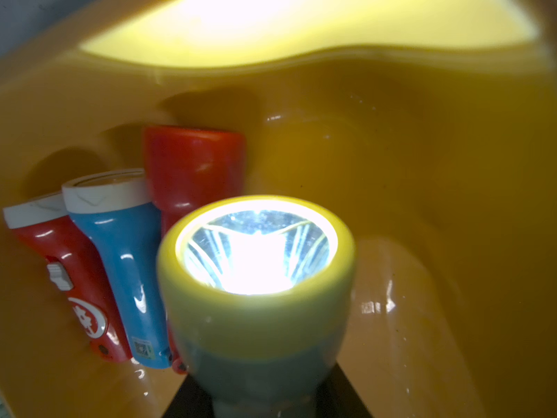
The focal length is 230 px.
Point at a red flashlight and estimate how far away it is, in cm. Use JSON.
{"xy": [38, 221], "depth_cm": 12.7}
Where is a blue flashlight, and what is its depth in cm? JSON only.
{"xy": [113, 211], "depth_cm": 11.0}
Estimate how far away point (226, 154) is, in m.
0.093
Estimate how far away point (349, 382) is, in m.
0.070
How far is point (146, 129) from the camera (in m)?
0.093
